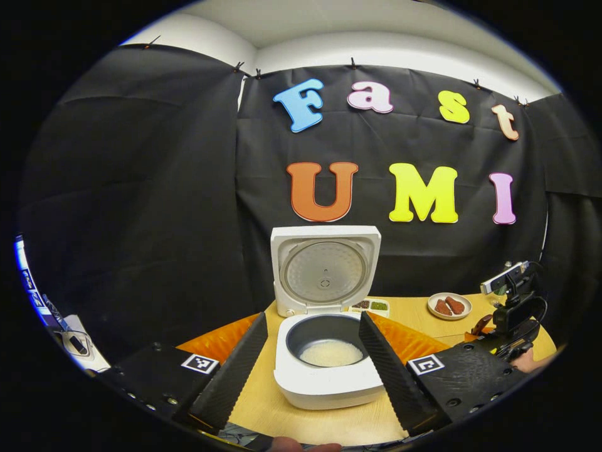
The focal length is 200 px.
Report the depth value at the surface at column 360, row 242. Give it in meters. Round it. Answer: ~0.40 m.
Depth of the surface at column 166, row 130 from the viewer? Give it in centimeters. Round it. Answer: ~57 cm.
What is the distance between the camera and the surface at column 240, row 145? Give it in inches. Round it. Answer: ~35 in.
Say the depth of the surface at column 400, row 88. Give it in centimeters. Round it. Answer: ~67 cm.
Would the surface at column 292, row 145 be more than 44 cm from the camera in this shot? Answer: Yes.
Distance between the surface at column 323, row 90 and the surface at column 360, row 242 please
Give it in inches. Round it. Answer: ~35 in.
